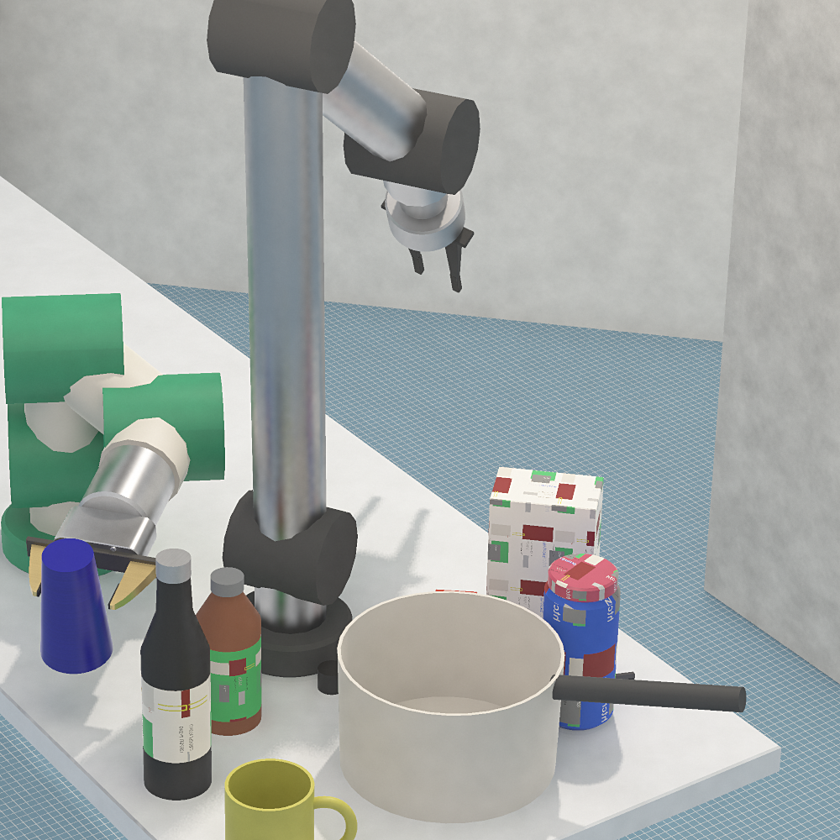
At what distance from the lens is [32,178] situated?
5.211 metres

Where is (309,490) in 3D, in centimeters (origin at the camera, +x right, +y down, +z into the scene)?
(-10.0, 6.4, 284.8)

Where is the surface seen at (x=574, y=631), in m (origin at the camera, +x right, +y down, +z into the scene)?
(0.138, 0.188, 2.793)

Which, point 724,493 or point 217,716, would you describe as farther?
point 724,493

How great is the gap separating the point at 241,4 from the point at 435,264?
254.1 centimetres

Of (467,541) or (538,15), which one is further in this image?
(538,15)

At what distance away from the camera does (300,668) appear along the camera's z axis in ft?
9.545

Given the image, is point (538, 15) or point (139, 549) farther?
point (538, 15)

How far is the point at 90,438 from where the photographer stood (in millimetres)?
3013

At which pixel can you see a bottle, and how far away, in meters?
(233, 653), 2.790 meters

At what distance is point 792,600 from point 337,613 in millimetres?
1449

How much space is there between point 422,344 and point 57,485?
2.106 meters

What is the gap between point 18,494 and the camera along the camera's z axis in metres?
3.023

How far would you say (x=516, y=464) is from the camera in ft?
15.586

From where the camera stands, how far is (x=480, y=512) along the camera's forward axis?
4624 millimetres

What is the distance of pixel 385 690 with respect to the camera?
2.862 m

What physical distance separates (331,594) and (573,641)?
0.245 metres

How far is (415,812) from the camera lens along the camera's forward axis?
2723 millimetres
